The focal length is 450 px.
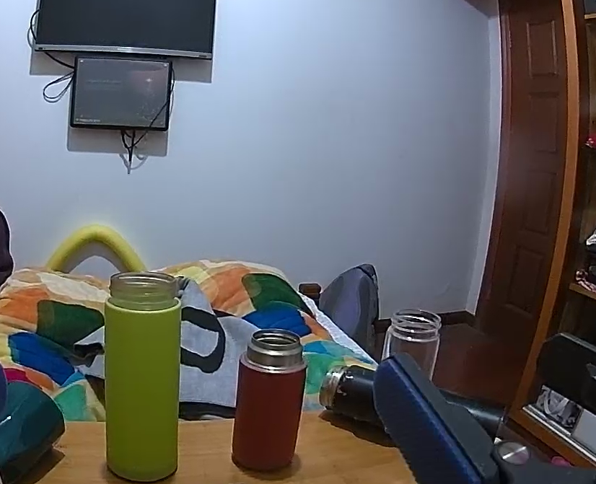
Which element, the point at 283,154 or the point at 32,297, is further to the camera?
the point at 283,154

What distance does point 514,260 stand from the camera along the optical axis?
7.877 feet

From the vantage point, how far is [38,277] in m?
0.918

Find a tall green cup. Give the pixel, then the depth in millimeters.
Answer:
[142, 379], 320 millimeters

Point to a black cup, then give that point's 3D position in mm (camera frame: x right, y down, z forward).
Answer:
[349,392], at (62, 164, 471)

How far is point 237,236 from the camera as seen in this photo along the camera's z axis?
1992 millimetres

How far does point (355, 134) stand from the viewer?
2.130m

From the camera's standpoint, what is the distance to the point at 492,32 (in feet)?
7.845

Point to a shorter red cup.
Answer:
[269, 401]

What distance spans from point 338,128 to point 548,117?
1.235 meters

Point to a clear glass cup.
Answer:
[411,338]

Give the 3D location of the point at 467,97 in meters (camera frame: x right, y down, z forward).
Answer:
(1.043, -0.825, 2.404)

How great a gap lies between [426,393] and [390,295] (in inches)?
93.87

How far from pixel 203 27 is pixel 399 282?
163.8 centimetres

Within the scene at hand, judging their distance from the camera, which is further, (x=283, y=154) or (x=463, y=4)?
(x=463, y=4)

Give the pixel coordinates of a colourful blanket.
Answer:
(250, 307)

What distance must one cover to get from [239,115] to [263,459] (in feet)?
5.578

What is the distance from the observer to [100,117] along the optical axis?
1586 mm

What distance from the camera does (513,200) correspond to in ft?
7.932

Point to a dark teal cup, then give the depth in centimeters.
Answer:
(15, 432), 28.1 centimeters

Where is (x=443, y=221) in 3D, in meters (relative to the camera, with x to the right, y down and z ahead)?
(0.849, -0.114, 2.476)

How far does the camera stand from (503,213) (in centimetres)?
249.3

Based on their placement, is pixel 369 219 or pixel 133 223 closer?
pixel 133 223
